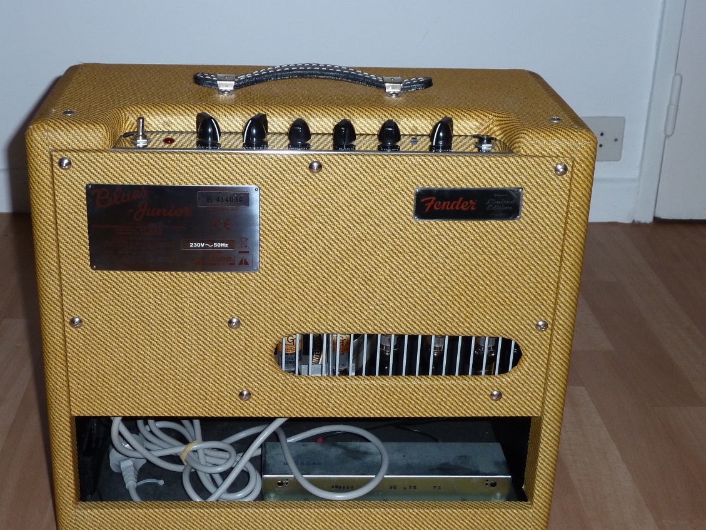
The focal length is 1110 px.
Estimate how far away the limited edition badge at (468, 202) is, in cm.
89.8
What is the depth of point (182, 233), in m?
0.898
